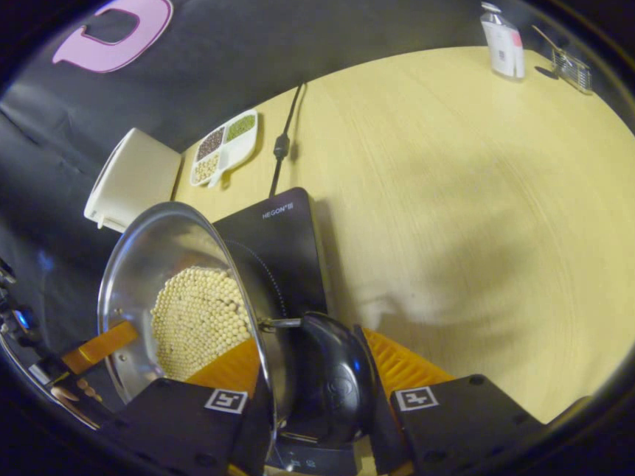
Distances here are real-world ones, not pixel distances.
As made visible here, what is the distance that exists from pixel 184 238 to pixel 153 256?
62mm

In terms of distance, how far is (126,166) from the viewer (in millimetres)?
319

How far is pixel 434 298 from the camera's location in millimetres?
180

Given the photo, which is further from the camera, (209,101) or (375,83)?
(209,101)

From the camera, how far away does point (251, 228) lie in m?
0.23

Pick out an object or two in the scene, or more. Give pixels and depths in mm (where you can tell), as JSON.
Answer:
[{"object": "white bottle", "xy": [503, 43]}, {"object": "pot", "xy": [168, 257], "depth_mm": 213}, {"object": "cooktop", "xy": [279, 235], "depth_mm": 210}]

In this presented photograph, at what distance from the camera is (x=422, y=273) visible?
0.19 m

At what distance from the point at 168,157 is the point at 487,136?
586mm

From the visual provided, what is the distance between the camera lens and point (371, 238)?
0.22m

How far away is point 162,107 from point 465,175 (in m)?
0.54

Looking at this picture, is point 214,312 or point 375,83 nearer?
point 214,312

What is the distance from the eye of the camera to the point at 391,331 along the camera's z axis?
18.7 centimetres

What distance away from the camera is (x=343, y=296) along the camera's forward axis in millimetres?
218

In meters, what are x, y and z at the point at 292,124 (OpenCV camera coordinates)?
(-0.040, -0.209, 0.340)

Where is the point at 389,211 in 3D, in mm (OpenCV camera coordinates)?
(71, -29, 224)

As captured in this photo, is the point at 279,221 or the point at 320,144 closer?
the point at 279,221

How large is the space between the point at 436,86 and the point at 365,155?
0.613ft

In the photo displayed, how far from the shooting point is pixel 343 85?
12.90 inches
